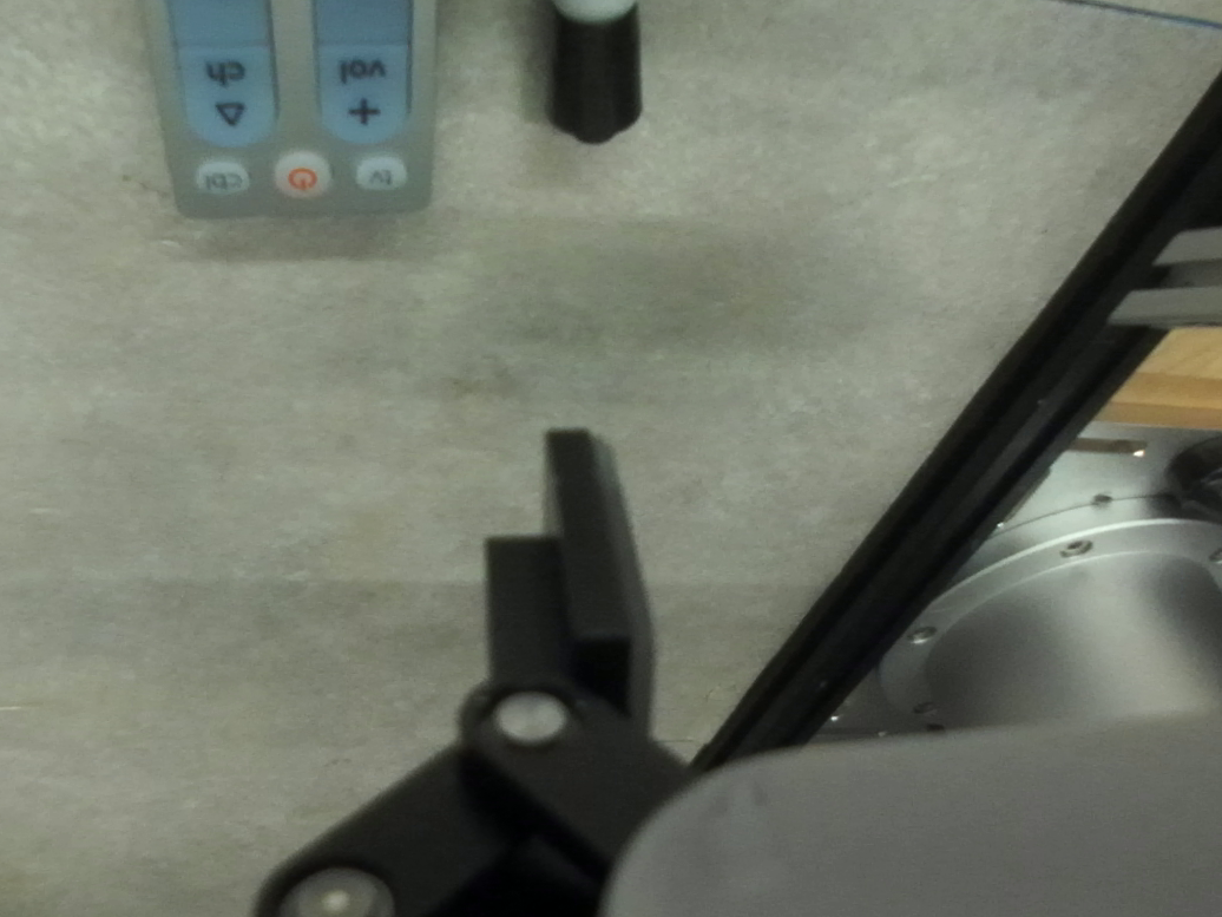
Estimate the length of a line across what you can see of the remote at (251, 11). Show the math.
Physical span ≈ 4.6 cm
Edge pixels: (143, 11), (434, 11)
Span in pixels = 434 - 143 = 291 px
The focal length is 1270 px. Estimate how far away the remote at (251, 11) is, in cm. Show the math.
Depth = focal length * physical span / span in pixels = 1270 * 4.6 / 291 = 20.1 cm
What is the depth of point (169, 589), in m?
0.356
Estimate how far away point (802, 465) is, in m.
0.348
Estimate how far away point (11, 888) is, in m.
0.499
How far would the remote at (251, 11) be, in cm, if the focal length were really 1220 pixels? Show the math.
Depth = focal length * physical span / span in pixels = 1220 * 4.6 / 291 = 19.3 cm
